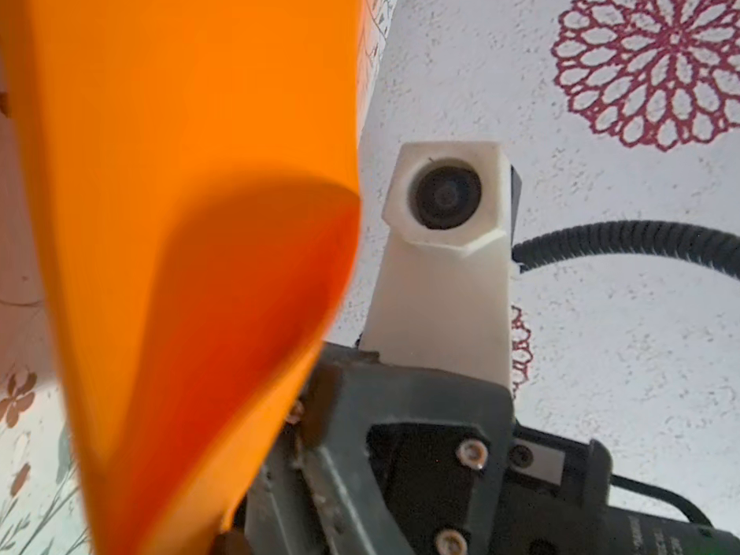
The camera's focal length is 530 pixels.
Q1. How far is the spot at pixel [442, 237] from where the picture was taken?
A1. Roughly 18.8 cm

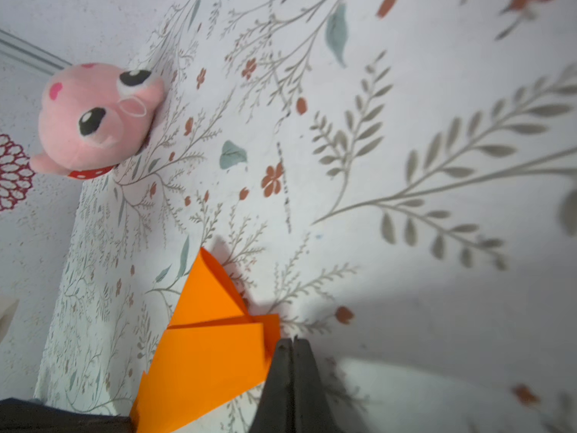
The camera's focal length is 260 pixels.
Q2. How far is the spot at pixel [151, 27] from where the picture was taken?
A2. Roughly 40.5 cm

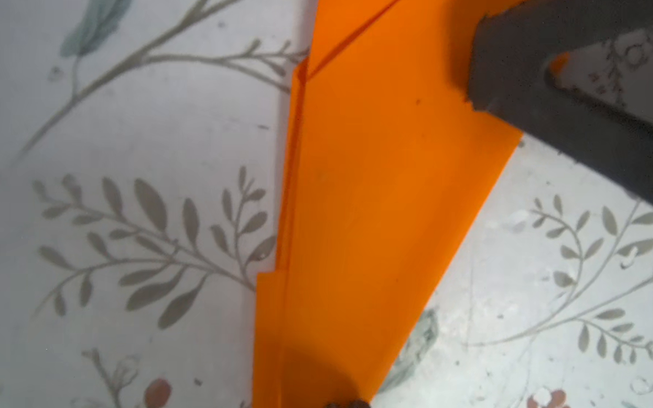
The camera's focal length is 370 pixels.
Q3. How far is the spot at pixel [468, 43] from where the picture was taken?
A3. Roughly 8.6 cm

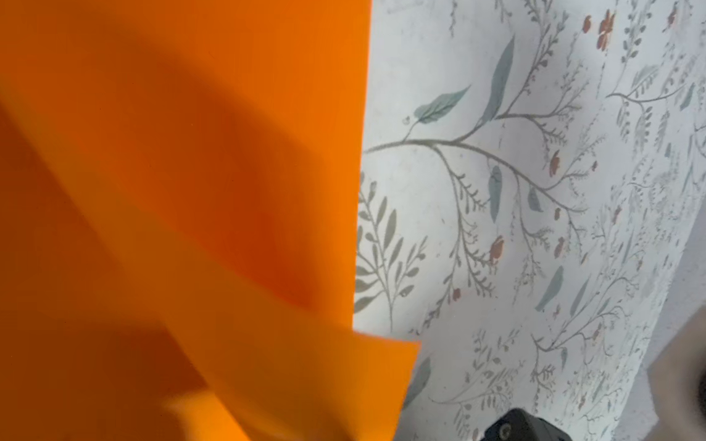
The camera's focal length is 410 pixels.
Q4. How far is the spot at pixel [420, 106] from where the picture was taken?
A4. Roughly 12.9 cm

